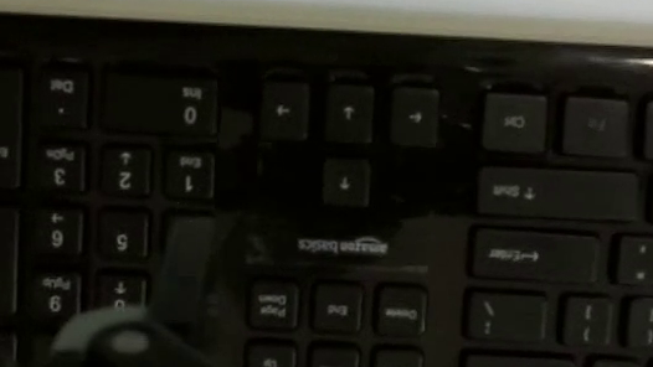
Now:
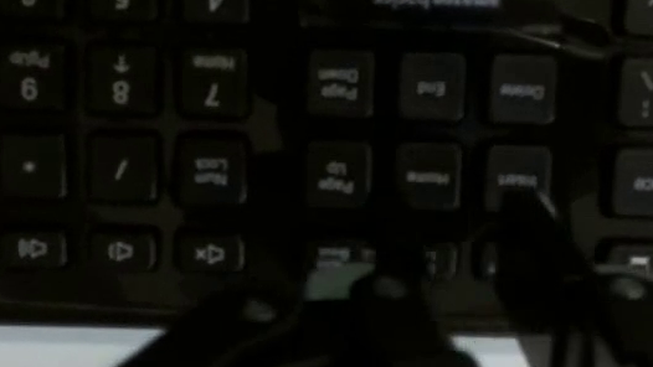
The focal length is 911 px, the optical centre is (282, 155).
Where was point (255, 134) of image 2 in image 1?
[213, 339]
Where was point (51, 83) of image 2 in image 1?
[71, 300]
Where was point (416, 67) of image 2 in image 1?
[327, 294]
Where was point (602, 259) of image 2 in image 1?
out of view
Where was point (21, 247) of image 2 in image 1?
out of view
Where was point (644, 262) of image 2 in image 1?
out of view
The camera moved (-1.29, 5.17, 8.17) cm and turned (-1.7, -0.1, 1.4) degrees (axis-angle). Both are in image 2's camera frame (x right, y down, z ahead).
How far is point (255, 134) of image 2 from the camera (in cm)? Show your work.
Match in image 1: (213, 339)
Lens distortion: small
With the camera's turn undone = (213, 339) rotated by (1.7, 0.1, -1.4) degrees = (219, 313)
Disparity in y = 313 - 134 = 179 px
Pixels from centre = 313 - 155 = 158 px
Depth = (focal length · move down - pixels from centre · move ahead) / disparity = (911 · 5.17 - 158 · 8.17) / 179 = (4709.87 - 1290.86) / 179 = 3419.01 / 179 = 19.1 cm
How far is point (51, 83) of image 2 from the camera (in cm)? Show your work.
Match in image 1: (71, 300)
Lens distortion: small
With the camera's turn undone = (71, 300) rotated by (1.7, 0.1, -1.4) degrees = (77, 277)
Disparity in y = 277 - 83 = 194 px
Pixels from centre = 277 - 155 = 122 px
Depth = (focal length · move down - pixels from centre · move ahead) / disparity = (911 · 5.17 - 122 · 8.17) / 194 = (4709.87 - 996.74) / 194 = 3713.13 / 194 = 19.1 cm
